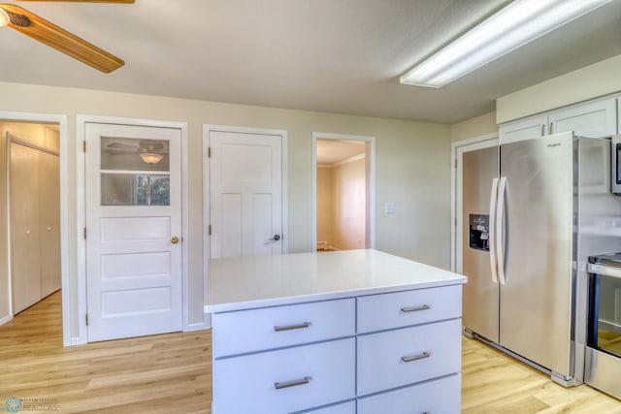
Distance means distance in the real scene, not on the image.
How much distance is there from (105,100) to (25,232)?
2094mm

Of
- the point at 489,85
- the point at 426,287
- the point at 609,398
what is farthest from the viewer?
the point at 489,85

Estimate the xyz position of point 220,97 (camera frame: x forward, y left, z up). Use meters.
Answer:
(2.76, 0.86, 1.05)

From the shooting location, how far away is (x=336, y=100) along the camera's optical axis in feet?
9.33

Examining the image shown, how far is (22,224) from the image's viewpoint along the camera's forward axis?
332 cm

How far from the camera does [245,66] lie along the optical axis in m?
2.12

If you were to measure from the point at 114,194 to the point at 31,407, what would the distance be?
1.63 metres

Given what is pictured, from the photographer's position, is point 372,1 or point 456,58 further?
point 456,58

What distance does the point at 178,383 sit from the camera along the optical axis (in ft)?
6.62

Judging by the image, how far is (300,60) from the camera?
203 centimetres

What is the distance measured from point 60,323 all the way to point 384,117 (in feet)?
13.9

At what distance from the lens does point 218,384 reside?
1.04m

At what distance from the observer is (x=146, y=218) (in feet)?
8.98

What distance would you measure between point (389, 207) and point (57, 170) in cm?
472

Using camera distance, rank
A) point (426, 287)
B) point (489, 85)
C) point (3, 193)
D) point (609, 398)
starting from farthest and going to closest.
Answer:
point (3, 193) > point (489, 85) > point (609, 398) > point (426, 287)

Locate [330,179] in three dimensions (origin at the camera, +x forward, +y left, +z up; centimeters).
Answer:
(739, -51, 70)

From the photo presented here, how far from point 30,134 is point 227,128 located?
2571 millimetres

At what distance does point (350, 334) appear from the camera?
121cm

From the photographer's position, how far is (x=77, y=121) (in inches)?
100

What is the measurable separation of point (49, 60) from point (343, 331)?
2652 millimetres

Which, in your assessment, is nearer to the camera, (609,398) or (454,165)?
(609,398)

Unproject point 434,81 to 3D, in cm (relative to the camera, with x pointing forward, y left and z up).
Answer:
(223, -96, 98)

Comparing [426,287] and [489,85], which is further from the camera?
[489,85]
